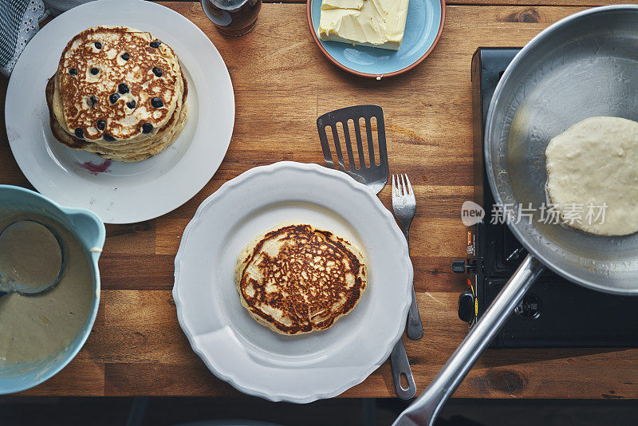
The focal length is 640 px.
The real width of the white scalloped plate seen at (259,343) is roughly twenty-seven centimetres.
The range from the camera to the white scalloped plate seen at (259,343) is seventy-three centimetres.
